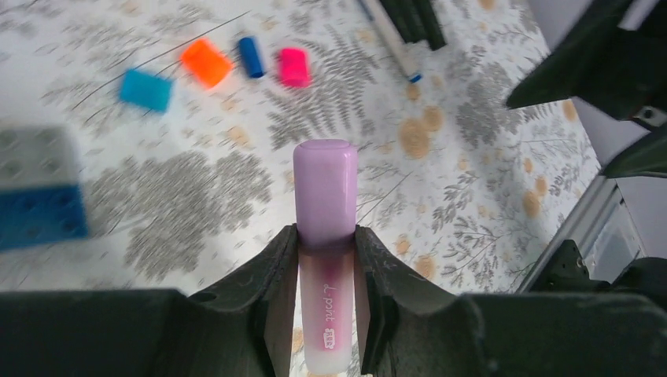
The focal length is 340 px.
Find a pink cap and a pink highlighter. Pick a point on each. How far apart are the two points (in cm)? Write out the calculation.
Pink cap: at (295, 75), depth ≈ 29.7 cm
Pink highlighter: at (325, 157), depth ≈ 11.9 cm
Offset across the image ≈ 9.6 cm
Depth offset = 29.7 - 11.9 = 17.8 cm
Straight-line distance = √(offset across the image² + depth offset²) = √(9.6² + 17.8²) = 20.2 cm
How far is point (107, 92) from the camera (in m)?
0.234
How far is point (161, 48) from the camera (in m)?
0.256
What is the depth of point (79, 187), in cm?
21.6
